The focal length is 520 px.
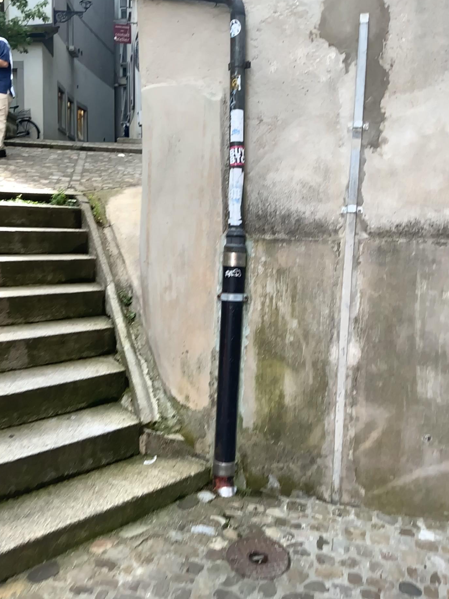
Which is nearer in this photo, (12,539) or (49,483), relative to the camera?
(12,539)

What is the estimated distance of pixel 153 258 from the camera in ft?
9.32

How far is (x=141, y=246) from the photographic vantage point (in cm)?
287

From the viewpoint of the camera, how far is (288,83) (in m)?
2.57

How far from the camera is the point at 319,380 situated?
2.56 metres

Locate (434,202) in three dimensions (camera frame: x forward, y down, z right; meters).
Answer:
(2.41, -0.45, 0.97)

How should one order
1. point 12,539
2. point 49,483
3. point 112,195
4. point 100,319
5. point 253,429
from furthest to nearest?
point 112,195 → point 100,319 → point 253,429 → point 49,483 → point 12,539

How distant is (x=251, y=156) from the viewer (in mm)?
2647

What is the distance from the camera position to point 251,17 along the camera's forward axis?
2.58 meters

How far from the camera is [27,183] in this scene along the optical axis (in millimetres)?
4715

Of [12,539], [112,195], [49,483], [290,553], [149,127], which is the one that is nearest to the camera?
[12,539]

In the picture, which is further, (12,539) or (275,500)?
(275,500)

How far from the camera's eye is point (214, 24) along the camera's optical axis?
103 inches

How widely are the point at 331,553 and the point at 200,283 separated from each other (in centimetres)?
137

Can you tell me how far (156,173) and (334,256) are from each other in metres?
1.05

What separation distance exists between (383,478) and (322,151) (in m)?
1.61

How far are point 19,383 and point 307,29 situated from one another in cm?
228

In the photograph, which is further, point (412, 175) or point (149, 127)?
point (149, 127)

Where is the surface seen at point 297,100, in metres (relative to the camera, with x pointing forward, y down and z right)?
(2.57, -0.99, 0.36)

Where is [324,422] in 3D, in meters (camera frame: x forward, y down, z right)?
(2.55, 0.60, 0.49)

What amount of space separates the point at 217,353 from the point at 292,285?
51cm

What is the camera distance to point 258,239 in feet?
8.62

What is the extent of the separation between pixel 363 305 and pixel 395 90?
103 centimetres
